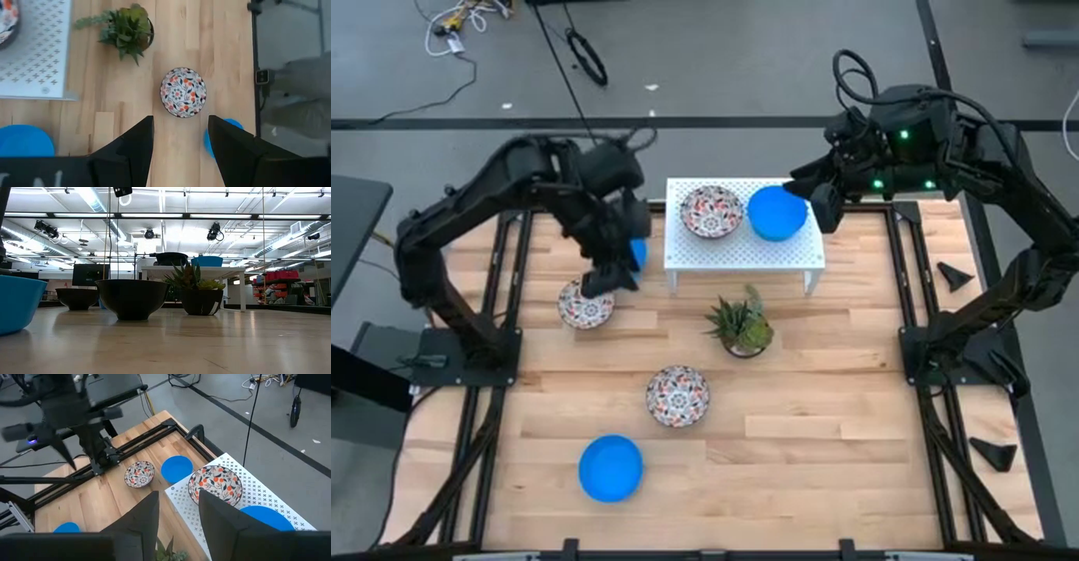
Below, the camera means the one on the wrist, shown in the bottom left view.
Could you tell me how far to the left or right the blue bowl near (274, 517) is from the fingers? Answer: 20.8 cm to the right
how far forward along the approach axis is the blue bowl near (274, 517) relative to the finger tips Answer: around 18.1 cm
on the wrist cam picture how far up or down is the blue bowl near (274, 517) from where the fingers aim Answer: 15.0 cm down
